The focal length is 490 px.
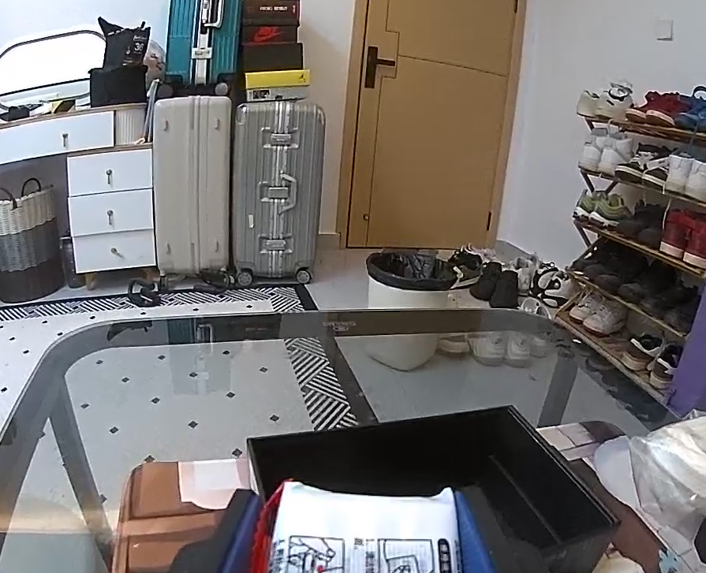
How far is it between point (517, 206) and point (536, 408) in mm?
2299

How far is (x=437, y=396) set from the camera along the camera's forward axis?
0.474 meters

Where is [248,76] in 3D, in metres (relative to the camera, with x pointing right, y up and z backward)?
(-0.405, 0.839, -1.758)

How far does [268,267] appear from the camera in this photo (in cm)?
193.2

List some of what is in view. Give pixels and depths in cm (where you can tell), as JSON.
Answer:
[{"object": "rope bag", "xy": [702, 474]}, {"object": "black bin", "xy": [434, 474], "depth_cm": 28.6}, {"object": "printed mat", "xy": [173, 530], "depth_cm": 26.4}, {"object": "glass counter", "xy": [205, 356]}]

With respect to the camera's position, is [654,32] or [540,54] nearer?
[654,32]

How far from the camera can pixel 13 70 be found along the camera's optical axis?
1.648 m

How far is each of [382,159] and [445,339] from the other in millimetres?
1959

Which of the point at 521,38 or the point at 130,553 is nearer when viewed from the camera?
the point at 130,553

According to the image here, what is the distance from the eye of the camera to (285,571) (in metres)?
0.090

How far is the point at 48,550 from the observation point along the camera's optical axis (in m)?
0.231

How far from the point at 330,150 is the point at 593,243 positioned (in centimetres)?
129.7

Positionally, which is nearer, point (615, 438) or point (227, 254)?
point (615, 438)

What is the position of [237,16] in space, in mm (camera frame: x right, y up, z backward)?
(-434, 1063, -1629)

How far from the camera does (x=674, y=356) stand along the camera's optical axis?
1358 millimetres

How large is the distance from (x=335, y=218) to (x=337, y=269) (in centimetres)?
37.4

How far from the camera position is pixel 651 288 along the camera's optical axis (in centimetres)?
148.0

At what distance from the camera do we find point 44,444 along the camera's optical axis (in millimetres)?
331
